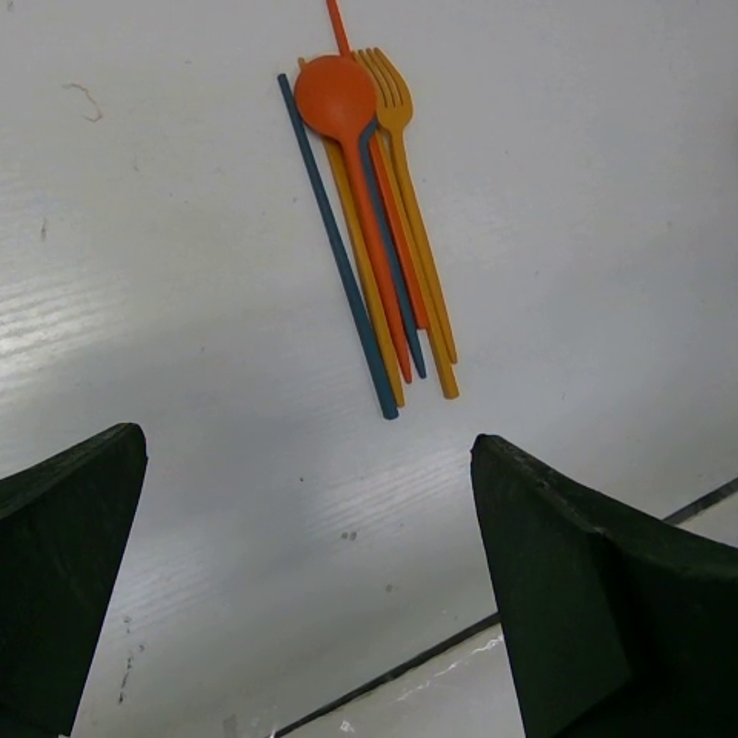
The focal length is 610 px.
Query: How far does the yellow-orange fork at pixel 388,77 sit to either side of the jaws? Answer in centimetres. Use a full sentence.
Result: To line the gripper up with the yellow-orange fork at pixel 388,77, it needs to move 3.5 centimetres to the right.
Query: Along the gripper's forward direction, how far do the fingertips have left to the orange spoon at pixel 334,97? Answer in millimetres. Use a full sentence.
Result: Counting only the direction the gripper points, the orange spoon at pixel 334,97 is ahead of the jaw tips by 216 millimetres.
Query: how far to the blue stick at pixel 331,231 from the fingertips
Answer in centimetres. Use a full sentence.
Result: The Euclidean distance from the gripper fingertips to the blue stick at pixel 331,231 is 18.9 centimetres.
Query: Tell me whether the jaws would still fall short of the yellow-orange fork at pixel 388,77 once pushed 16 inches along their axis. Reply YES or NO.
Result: NO
